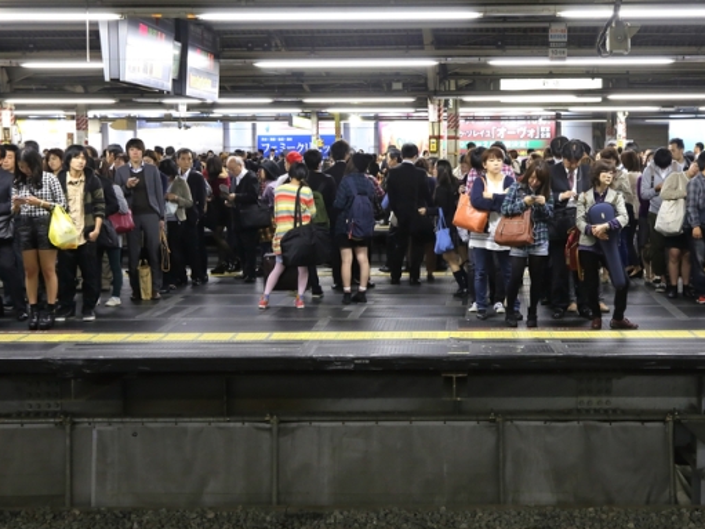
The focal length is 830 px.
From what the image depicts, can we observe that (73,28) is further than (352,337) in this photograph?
Yes

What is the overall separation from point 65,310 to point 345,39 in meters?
8.60

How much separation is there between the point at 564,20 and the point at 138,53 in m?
5.40

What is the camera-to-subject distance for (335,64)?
13354mm

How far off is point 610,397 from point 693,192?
3.04 meters

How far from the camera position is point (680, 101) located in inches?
759

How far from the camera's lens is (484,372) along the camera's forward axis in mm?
6143

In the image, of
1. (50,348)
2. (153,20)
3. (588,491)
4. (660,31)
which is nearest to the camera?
(588,491)

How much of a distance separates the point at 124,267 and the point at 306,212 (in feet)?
16.3

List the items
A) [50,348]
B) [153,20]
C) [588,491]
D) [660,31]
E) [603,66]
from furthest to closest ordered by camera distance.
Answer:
[603,66]
[660,31]
[153,20]
[50,348]
[588,491]

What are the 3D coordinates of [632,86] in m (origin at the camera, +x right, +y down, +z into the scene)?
(6.38, -4.06, 18.44)

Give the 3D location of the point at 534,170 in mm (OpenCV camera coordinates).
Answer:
(1617, -833, 7285)

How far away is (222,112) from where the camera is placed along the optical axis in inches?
953

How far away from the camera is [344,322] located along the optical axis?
7.97 meters

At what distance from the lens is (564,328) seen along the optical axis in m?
7.47

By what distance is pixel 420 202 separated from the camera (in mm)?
9661

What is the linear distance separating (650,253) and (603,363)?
4.13m

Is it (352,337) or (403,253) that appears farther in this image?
(403,253)

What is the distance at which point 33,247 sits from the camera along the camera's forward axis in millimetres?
7904

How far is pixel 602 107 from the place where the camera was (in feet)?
64.8

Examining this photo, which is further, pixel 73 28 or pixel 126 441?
pixel 73 28

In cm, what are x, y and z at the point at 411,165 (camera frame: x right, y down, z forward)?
(69, -114, 956)

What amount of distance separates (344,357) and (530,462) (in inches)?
60.8
